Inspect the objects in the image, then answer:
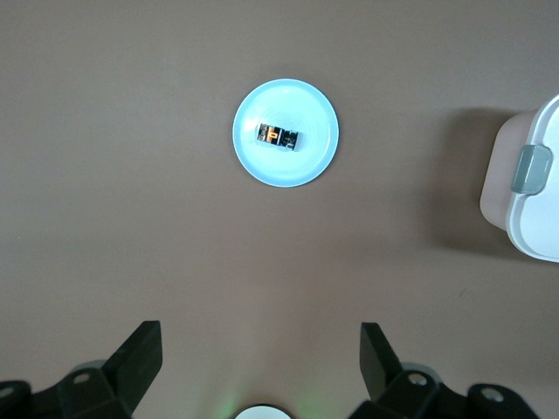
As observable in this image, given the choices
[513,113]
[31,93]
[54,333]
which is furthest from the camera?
[54,333]

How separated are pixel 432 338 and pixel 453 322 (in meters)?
0.051

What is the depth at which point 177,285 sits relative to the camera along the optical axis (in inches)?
26.66

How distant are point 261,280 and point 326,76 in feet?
1.299

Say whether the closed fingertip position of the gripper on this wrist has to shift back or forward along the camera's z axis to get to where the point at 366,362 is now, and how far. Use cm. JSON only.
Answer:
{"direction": "back", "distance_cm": 2.5}

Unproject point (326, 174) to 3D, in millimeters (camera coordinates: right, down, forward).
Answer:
(80, -71, 618)

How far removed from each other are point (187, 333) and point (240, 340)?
111mm

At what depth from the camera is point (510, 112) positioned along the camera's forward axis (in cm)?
57.7

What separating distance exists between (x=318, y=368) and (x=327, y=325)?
10.0 cm

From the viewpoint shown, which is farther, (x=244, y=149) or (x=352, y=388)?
(x=352, y=388)

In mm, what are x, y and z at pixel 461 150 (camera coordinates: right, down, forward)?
(317, -111, 594)

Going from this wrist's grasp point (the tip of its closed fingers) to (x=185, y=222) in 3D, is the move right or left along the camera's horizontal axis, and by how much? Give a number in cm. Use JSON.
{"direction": "left", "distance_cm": 17.6}

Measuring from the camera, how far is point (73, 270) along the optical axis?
68.6 centimetres

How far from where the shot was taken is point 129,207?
653 millimetres

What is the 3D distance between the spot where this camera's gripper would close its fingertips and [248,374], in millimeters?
610

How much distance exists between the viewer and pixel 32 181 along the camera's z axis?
65.6 centimetres

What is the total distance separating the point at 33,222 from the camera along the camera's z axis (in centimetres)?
67.2

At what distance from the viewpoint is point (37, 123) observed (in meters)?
0.634

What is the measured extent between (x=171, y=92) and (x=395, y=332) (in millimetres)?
623

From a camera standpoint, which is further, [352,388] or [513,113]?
[352,388]

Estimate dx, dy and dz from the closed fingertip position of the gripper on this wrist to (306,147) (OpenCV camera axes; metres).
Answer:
(0.053, -0.181, 0.442)

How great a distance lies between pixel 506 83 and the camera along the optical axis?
0.569 meters

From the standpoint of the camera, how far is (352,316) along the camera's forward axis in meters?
0.666

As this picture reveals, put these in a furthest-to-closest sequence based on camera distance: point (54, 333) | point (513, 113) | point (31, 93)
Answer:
point (54, 333)
point (31, 93)
point (513, 113)

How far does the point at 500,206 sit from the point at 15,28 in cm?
88.0

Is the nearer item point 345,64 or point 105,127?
point 345,64

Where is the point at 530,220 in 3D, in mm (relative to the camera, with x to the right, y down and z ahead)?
(339, 10, 457)
